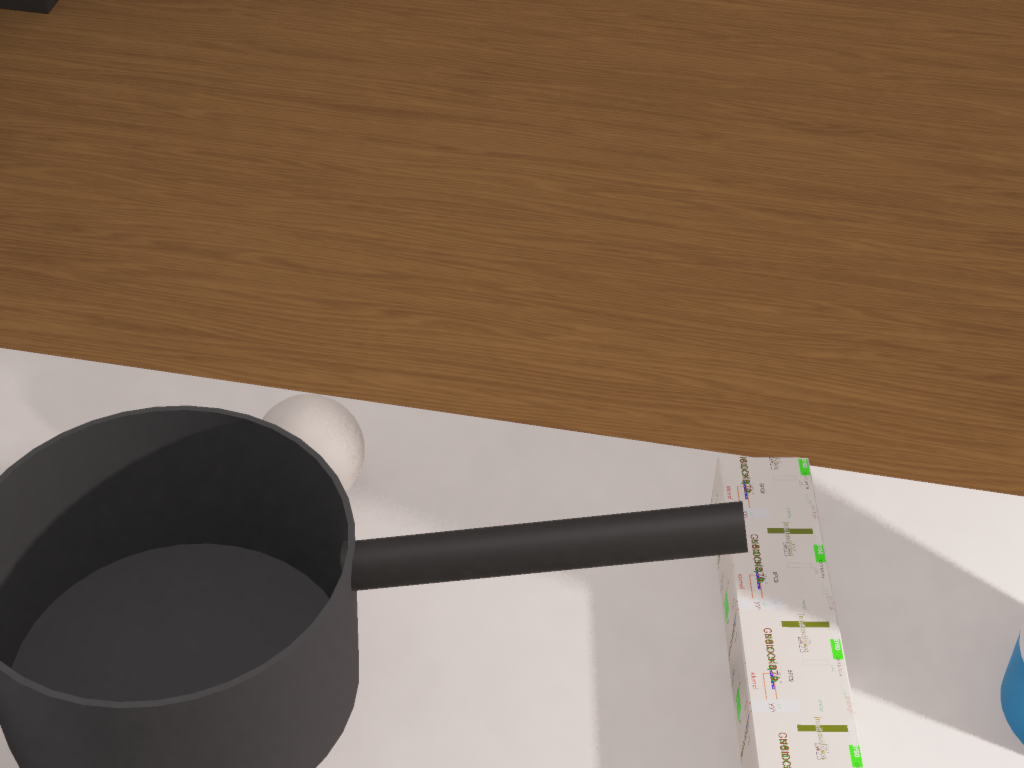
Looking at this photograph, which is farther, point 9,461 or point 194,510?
point 9,461

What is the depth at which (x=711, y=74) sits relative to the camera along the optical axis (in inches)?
97.39

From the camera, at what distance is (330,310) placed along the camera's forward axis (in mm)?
2071

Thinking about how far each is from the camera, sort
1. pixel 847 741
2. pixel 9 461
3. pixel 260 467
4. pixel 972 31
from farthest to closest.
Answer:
pixel 972 31, pixel 9 461, pixel 260 467, pixel 847 741

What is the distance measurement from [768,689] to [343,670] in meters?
0.187

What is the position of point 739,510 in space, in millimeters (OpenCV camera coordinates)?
(95, 53, 691)

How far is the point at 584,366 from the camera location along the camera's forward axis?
6.577 feet

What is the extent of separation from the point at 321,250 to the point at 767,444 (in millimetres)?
641

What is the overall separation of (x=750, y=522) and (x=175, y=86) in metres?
1.803

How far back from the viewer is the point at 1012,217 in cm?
223.3

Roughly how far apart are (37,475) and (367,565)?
0.166m

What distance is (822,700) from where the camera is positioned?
0.728 m

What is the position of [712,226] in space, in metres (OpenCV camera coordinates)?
(0.266, -0.209, 2.208)

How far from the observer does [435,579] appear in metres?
0.709

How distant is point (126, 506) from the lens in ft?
2.638

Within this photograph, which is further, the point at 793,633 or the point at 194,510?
the point at 194,510

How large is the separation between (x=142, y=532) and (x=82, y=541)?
0.031m

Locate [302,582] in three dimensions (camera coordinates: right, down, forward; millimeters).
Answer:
(-103, 97, 815)

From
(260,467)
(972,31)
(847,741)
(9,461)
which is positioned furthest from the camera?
(972,31)

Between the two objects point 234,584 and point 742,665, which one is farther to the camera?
point 234,584

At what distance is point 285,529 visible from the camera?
2.646 ft

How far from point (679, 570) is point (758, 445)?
1.101 metres

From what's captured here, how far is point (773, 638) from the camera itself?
0.752 meters
